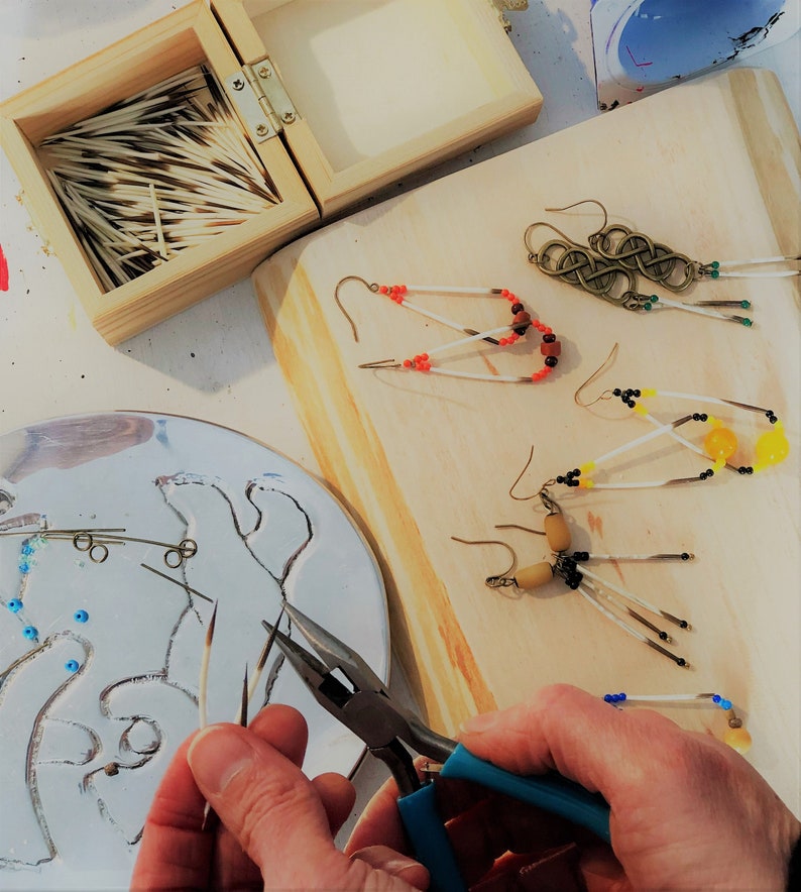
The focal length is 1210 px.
Question: If you measured straight from the curved wire at (339, 302) to the pliers jaw at (359, 700) with a ruler, what would you get?
Answer: 13.2 cm.

Question: the depth at the curved wire at (339, 302)?
Answer: 37.9 cm.

Question: distance from camera to the metal hinge on box at (261, 100)?
Answer: 36.3 cm.

Question: Checking: how far is the pliers jaw at (359, 700) from my camera right now?
Answer: 30.5 cm.

Question: The spot at (295, 368) — depth?
Answer: 38.4 cm.

Question: Looking at this photo, what's the depth of the spot at (184, 545)?
Answer: 36.8 cm.

Question: Could you estimate how far the spot at (685, 519) is from the camera?
Answer: 37.2 cm.

Question: In this picture, how far from the camera is the spot at (264, 323)?
Answer: 39.0 cm.

